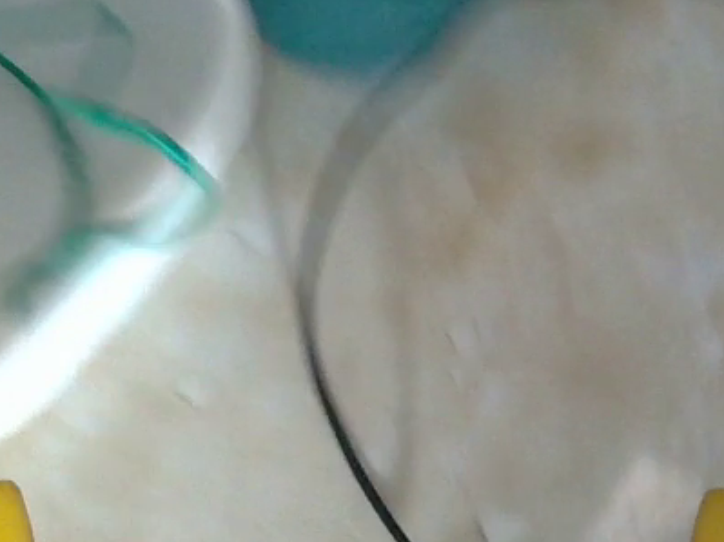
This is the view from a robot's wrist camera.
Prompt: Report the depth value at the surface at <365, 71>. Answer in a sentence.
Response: That's 24.0 centimetres.

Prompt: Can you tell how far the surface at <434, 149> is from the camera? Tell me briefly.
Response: Around 24.0 centimetres.

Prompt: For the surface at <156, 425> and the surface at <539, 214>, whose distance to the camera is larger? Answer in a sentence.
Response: The more distant is the surface at <539, 214>.

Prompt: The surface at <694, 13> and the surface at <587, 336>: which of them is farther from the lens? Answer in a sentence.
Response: The surface at <694, 13> is farther.

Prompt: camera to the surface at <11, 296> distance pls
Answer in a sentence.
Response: I'd estimate 20.5 centimetres.

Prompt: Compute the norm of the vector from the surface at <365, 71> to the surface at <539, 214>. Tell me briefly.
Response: Estimated: 7.5 centimetres.

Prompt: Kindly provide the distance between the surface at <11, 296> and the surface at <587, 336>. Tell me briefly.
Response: Roughly 17.4 centimetres.

